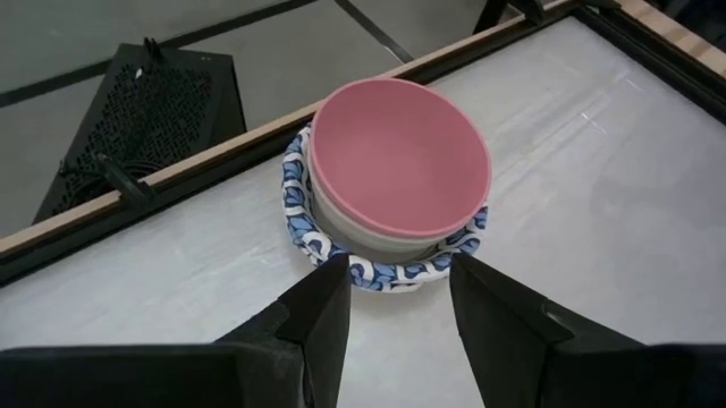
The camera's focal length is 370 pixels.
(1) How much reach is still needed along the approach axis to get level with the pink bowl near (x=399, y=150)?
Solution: 22.6cm
